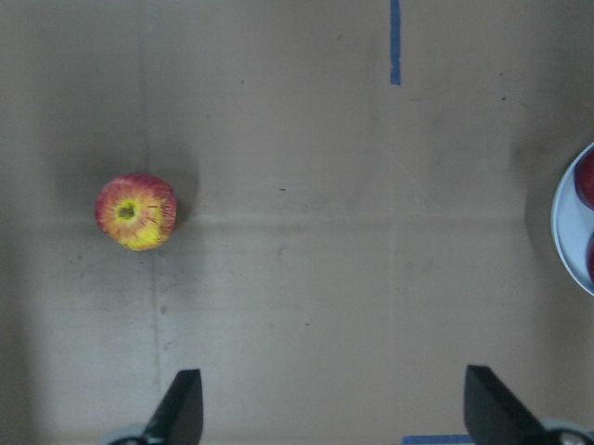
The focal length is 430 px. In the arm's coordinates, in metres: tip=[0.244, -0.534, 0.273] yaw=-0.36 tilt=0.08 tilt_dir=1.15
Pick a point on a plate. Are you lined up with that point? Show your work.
Plate: pixel (572, 218)
Going straight down, the gripper lands at: (312, 273)
Offset right in the picture ≈ 0.260 m
Offset up in the picture ≈ 0.052 m
Picture right, in the arm's axes = (cos(yaw), sin(yaw)) = (cos(-0.36), sin(-0.36)) = (0.936, -0.352)
Picture up, in the arm's axes = (-sin(yaw), cos(yaw)) = (0.352, 0.936)
Move = offset right × picture right + offset up × picture up = 0.260 × (0.936, -0.352) + 0.052 × (0.352, 0.936) = (0.262, -0.043) m
Target = tip + move = (0.244, -0.534) + (0.262, -0.043) = (0.506, -0.577) m
Distance to move = √(0.262² + (-0.043)²) = 0.266 m
Lined up (within 0.02 m)? 0.266 ≥ 0.02, so no
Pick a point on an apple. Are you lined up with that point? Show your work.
Apple: pixel (135, 206)
Going straight down, the gripper lands at: (312, 273)
Offset right in the picture ≈ -0.155 m
Offset up in the picture ≈ 0.071 m
Picture right, in the arm's axes = (cos(yaw), sin(yaw)) = (cos(-0.36), sin(-0.36)) = (0.936, -0.352)
Picture up, in the arm's axes = (-sin(yaw), cos(yaw)) = (0.352, 0.936)
Move = offset right × picture right + offset up × picture up = -0.155 × (0.936, -0.352) + 0.071 × (0.352, 0.936) = (-0.120, 0.121) m
Target = tip + move = (0.244, -0.534) + (-0.120, 0.121) = (0.124, -0.413) m
Distance to move = √((-0.120)² + 0.121²) = 0.170 m
Lined up (within 0.02 m)? 0.170 ≥ 0.02, so no
